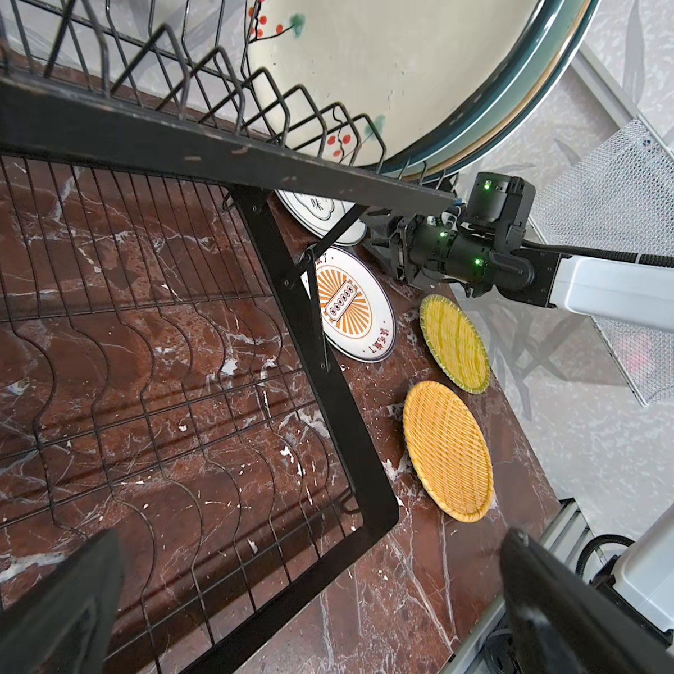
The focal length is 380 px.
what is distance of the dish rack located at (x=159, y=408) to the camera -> 32.9 centimetres
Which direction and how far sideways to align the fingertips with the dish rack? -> 13.3 centimetres left
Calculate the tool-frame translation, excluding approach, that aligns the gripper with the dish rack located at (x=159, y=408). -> 13.3 centimetres left; 11.4 centimetres down
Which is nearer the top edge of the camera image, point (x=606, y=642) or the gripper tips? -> the gripper tips
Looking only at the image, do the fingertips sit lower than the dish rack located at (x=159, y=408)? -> yes
